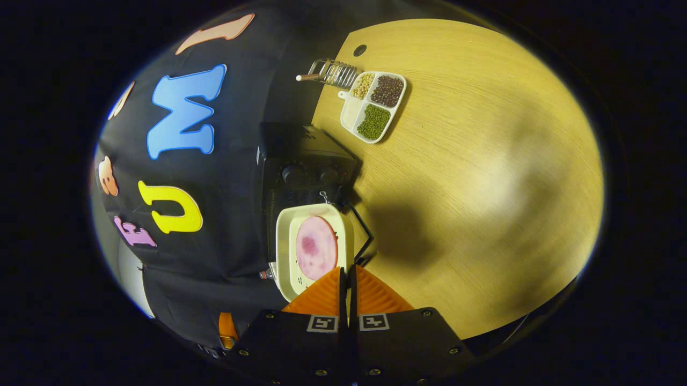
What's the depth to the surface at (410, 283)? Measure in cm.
25.8

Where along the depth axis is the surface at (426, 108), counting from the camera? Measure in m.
0.202

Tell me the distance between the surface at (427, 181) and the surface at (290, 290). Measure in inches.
10.4

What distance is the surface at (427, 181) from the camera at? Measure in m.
0.225

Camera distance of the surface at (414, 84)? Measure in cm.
20.5

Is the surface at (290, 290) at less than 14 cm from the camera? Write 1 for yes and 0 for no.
0

